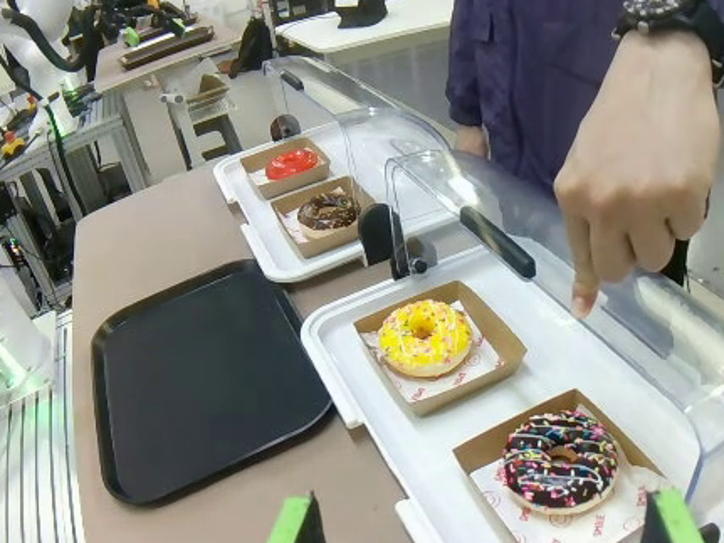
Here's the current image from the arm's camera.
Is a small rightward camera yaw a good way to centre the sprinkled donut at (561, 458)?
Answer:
yes
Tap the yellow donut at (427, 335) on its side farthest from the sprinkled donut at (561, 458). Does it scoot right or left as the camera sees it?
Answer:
right
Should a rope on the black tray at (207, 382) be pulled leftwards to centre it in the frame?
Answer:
no
